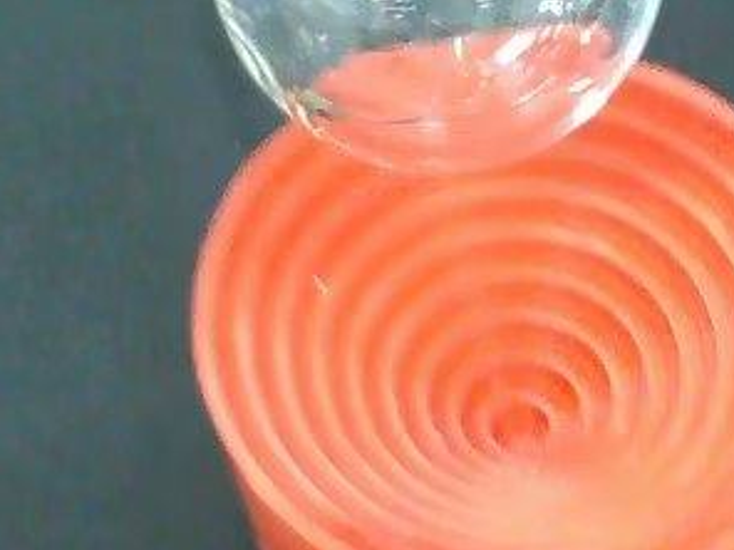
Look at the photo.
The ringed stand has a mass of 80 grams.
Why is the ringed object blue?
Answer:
It isn't blue; it's orange-red.
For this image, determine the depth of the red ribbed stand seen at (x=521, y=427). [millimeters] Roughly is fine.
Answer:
231
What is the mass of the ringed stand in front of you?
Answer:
80 grams
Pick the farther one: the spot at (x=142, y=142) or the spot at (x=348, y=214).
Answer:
spot at (x=142, y=142)
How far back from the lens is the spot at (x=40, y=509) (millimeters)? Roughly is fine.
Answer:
259
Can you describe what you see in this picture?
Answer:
A clear, rounded glass object is above an orange-red stand with concentric ridges, against a dark grey background.
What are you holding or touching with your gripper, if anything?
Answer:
No gripper fingers are visible, so I can't tell whether I'm holding the clear rounded glass at the top.
